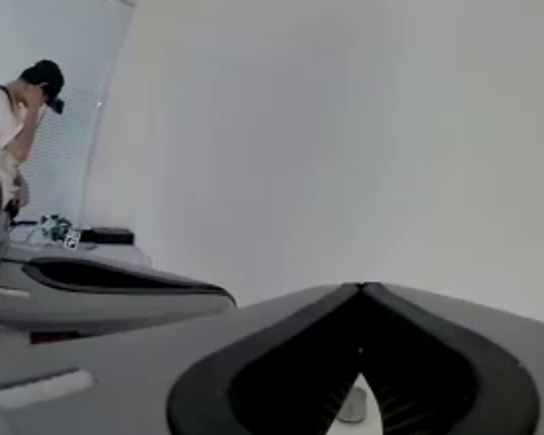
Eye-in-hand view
Operator: Could you figure out which of point (174, 270) and point (246, 172) is farther away?
Robot: point (174, 270)
Operator: Depth-wise, which is further back, point (256, 164) or point (170, 7)?
Robot: point (170, 7)
Operator: What's the distance to point (414, 234) from the camera position? Report lengths in centimeters.
Robot: 68.0
Operator: Where along the depth axis is point (291, 244), counting from the camera? Report lengths in centimeters.
Robot: 98.2
